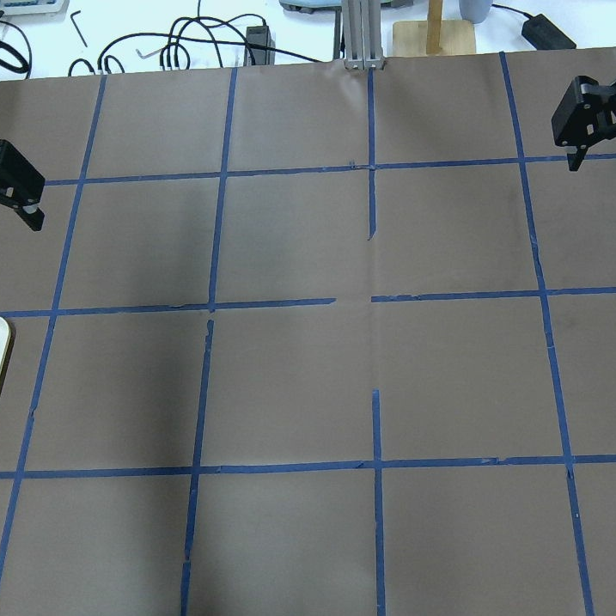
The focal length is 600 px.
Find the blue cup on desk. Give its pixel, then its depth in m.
(475, 11), 1.179 m
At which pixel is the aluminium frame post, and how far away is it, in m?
(362, 45), 1.018 m
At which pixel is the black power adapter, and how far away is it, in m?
(538, 30), 1.160 m
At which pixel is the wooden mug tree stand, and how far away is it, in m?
(434, 36), 1.149 m
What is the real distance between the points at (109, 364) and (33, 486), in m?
0.18
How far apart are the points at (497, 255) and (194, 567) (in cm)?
59.6
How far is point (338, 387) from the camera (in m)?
0.83
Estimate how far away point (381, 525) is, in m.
0.75
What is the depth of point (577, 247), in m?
0.90
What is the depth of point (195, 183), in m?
0.99
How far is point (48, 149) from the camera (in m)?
1.04
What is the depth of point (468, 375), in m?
0.83
